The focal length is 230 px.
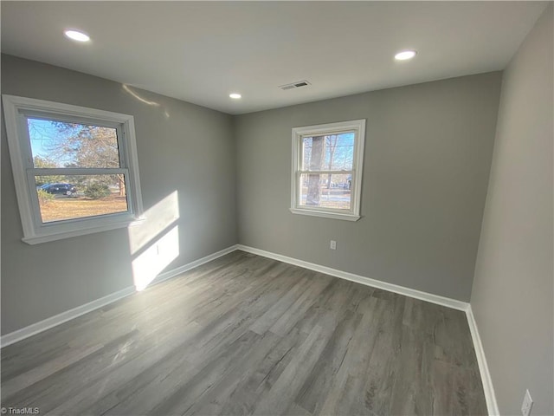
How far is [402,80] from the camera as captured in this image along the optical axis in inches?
91.8

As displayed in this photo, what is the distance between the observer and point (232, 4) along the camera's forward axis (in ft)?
4.15

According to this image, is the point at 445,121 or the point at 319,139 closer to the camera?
the point at 445,121

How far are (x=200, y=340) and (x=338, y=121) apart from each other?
289cm

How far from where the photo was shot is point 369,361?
70.7 inches

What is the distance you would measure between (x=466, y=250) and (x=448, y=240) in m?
0.18

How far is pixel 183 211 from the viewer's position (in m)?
3.29

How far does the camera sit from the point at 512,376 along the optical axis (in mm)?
1245

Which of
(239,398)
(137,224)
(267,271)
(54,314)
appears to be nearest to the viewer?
(239,398)

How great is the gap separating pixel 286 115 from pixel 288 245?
2.01 m

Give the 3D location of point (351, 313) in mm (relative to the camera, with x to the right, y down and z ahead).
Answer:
(799, 1122, 2414)

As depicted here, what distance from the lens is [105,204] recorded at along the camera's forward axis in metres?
2.53

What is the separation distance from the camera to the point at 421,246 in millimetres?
2588

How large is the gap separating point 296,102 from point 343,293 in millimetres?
2621

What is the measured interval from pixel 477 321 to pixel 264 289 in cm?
216

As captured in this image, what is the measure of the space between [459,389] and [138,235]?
332cm

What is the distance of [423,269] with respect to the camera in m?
2.61

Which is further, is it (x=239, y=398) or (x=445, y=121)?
(x=445, y=121)

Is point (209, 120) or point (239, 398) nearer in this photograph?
point (239, 398)

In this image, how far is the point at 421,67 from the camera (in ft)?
6.63

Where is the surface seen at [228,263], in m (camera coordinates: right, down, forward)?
(-0.79, 0.90, 3.65)

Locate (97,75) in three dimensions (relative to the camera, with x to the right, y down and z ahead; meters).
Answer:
(-1.80, -1.33, 2.27)

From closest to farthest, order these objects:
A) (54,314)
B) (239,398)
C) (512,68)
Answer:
(239,398) < (512,68) < (54,314)
